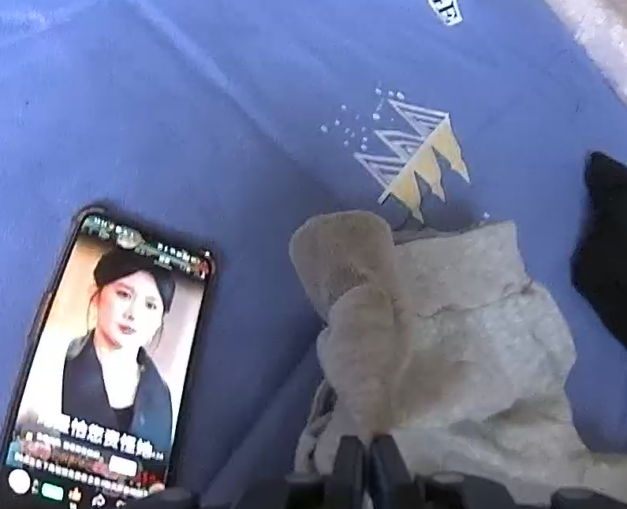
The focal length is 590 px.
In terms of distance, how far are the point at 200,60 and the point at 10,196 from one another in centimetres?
16.0

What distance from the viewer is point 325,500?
0.10m

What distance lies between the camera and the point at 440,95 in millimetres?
492

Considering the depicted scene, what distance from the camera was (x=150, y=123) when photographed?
1.043 ft

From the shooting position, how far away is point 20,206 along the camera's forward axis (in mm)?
255

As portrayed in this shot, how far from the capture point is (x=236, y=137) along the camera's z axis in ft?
1.14

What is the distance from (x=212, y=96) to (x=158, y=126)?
1.89 inches

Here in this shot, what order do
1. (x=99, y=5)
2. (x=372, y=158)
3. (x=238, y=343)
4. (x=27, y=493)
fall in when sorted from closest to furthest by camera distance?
1. (x=27, y=493)
2. (x=238, y=343)
3. (x=99, y=5)
4. (x=372, y=158)

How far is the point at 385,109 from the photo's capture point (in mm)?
438

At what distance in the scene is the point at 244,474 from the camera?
10.03 inches

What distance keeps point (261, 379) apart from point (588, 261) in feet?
1.08

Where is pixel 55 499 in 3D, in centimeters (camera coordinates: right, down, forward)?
(-10.3, 9.2, 19.8)

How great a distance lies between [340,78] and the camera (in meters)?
0.43

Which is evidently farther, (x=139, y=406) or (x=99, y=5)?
(x=99, y=5)

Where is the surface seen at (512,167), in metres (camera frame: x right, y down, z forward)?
(0.177, -0.081, 0.501)

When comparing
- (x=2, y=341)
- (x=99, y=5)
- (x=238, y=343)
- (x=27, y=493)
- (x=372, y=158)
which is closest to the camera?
(x=27, y=493)

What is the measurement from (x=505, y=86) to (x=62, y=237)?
472 mm

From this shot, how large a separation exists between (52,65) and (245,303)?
0.581ft

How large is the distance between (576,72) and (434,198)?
0.44 metres

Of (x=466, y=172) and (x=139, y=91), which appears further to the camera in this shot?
(x=466, y=172)

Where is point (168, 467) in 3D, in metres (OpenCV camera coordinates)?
(-0.063, 0.088, 0.229)

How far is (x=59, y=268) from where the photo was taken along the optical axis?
24.6cm

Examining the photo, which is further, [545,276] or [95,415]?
[545,276]
